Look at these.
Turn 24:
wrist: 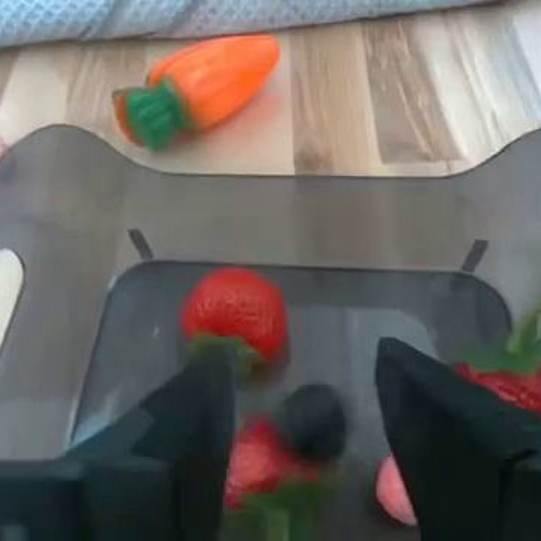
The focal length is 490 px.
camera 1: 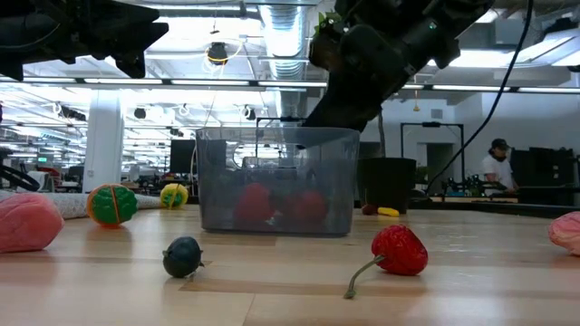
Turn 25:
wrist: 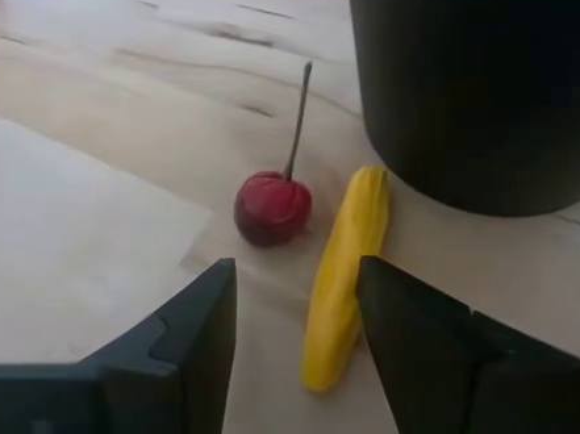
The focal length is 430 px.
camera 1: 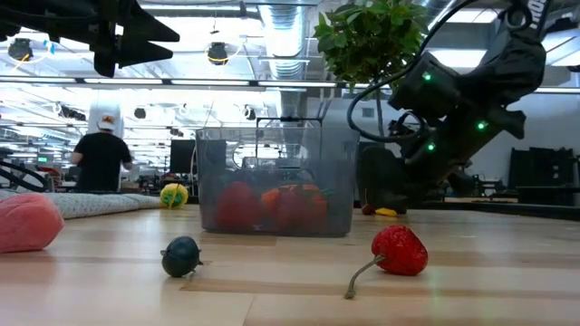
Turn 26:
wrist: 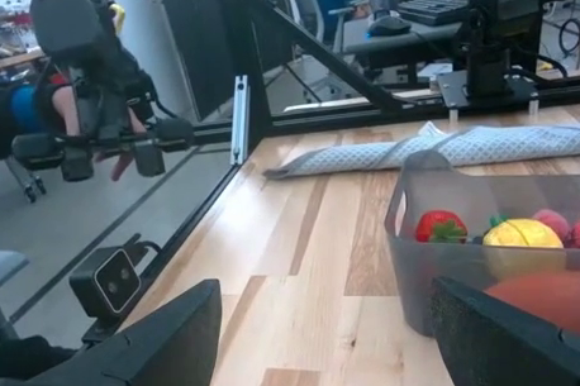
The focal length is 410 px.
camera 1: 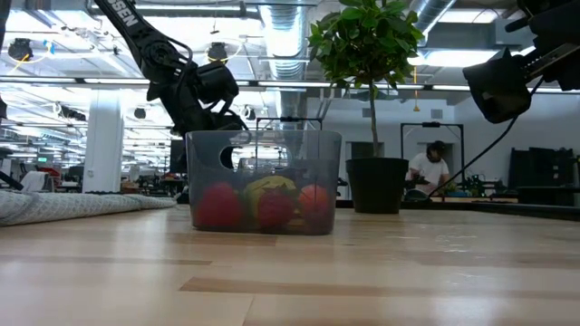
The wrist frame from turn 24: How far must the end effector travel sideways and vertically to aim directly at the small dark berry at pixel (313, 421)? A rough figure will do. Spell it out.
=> Right by one centimetre; down by six centimetres
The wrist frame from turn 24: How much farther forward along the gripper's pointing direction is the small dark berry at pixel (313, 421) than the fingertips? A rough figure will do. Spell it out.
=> Six centimetres
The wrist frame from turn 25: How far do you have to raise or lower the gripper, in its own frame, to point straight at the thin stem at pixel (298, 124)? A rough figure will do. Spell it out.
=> Up by three centimetres
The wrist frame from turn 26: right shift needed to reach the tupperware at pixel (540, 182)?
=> Yes
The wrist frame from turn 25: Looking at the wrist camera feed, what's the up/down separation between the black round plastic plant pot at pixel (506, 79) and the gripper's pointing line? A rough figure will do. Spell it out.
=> Up by five centimetres
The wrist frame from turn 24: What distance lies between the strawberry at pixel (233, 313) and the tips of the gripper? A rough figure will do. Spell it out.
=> Seven centimetres
